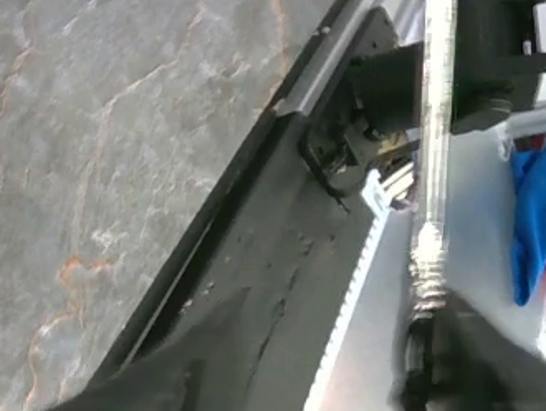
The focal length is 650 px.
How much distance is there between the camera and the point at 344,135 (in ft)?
1.547

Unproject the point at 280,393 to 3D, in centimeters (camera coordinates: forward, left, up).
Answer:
(38.6, -0.5, -11.2)

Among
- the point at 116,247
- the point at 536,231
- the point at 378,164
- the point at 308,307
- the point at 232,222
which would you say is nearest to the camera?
the point at 116,247

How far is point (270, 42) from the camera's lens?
439 mm

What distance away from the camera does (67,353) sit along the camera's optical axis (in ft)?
0.942

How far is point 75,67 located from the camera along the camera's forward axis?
314 millimetres

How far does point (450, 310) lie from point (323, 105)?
1.145 ft

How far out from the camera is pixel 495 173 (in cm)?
75.9

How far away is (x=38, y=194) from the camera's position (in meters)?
0.289

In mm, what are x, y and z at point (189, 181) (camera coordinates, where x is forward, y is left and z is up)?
(361, 44, 13)

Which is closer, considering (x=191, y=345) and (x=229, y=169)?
(x=191, y=345)

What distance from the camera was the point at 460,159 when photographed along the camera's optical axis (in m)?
0.676

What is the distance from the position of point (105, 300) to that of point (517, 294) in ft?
1.905

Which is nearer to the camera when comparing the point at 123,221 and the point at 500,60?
the point at 123,221

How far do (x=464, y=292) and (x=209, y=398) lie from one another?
56.9 centimetres

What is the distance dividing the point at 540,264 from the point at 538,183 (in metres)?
0.105

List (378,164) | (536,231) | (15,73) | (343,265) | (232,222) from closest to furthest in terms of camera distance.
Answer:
(15,73), (232,222), (343,265), (378,164), (536,231)

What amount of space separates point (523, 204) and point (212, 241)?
1.771 feet

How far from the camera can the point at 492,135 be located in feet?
2.526

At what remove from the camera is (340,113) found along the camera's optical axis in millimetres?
478

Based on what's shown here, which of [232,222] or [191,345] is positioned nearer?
[191,345]

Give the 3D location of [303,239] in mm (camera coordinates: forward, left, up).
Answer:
(430, -21, -23)

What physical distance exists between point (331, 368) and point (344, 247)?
0.288 ft
